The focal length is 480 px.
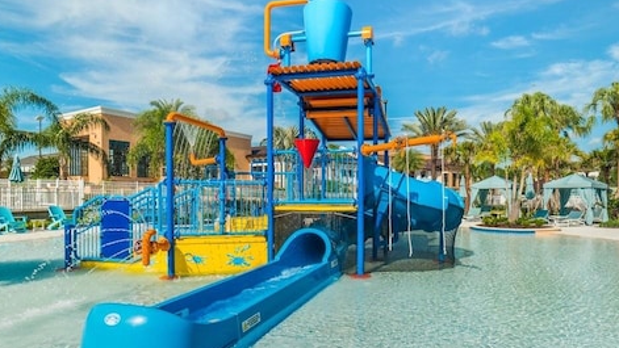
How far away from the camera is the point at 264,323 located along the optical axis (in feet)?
21.6

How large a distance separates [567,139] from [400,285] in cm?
3651

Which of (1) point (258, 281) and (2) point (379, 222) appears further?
(2) point (379, 222)

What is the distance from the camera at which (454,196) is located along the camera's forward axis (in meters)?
12.3

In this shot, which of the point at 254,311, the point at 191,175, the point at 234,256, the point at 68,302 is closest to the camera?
the point at 254,311

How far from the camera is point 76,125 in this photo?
36.5m

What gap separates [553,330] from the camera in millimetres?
6597

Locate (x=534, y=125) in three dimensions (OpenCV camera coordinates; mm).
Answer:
(12415, -2678, 25978)

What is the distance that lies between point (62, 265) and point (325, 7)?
913 centimetres

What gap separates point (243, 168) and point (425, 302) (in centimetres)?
4848

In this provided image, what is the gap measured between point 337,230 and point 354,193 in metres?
1.47

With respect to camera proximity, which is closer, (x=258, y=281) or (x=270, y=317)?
(x=270, y=317)

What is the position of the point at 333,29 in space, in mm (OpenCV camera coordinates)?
(534, -3213, 10736)

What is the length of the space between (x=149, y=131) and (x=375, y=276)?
99.5ft

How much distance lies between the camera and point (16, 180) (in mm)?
25651

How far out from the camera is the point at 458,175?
67.2 meters

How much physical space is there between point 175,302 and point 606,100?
114ft

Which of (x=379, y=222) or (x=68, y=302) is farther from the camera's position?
(x=379, y=222)

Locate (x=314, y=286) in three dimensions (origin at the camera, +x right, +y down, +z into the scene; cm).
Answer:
(10, 217, 903)

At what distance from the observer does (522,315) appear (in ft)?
24.2

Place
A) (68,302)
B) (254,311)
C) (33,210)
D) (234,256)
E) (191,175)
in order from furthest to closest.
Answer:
(191,175), (33,210), (234,256), (68,302), (254,311)

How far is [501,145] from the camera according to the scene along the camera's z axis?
27222mm

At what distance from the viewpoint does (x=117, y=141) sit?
4333 cm
